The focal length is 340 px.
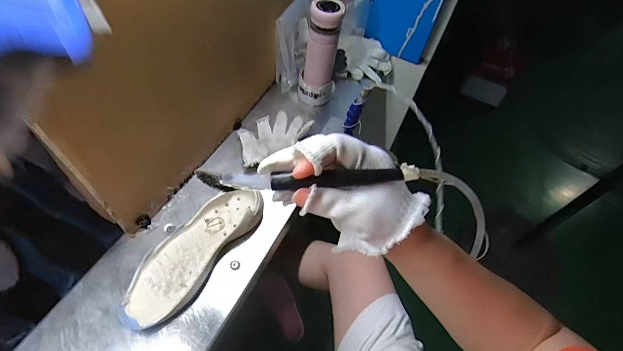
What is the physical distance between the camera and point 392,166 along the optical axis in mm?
263

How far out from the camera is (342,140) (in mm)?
255

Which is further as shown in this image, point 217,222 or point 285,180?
point 217,222

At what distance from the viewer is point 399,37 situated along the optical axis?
917 mm

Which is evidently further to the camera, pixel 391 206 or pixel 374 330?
pixel 374 330

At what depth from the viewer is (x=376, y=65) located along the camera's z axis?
94.1cm

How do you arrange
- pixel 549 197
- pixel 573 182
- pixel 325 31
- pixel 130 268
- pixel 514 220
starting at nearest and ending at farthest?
pixel 130 268 → pixel 325 31 → pixel 514 220 → pixel 573 182 → pixel 549 197

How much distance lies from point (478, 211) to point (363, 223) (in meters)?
0.112

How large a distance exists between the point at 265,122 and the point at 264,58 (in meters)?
0.156

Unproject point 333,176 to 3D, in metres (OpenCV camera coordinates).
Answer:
(0.017, 0.001, 0.251)

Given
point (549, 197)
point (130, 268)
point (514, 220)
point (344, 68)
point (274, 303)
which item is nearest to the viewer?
point (130, 268)

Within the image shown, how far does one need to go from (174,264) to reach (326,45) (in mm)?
520

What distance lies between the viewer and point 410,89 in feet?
3.233

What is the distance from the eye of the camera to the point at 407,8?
2.831ft

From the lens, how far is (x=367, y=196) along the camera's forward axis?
0.256 metres

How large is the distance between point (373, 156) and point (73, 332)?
1.703 feet

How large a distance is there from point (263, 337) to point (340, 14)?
0.928 metres

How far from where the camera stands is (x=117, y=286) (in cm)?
53.6

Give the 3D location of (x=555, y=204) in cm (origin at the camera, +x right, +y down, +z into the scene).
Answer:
(156.0, 18.2, 214.3)

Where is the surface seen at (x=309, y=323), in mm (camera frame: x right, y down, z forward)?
(-7, 528, 1194)

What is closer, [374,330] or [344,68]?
[374,330]

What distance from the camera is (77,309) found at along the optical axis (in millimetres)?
507

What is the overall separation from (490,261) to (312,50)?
5.066ft
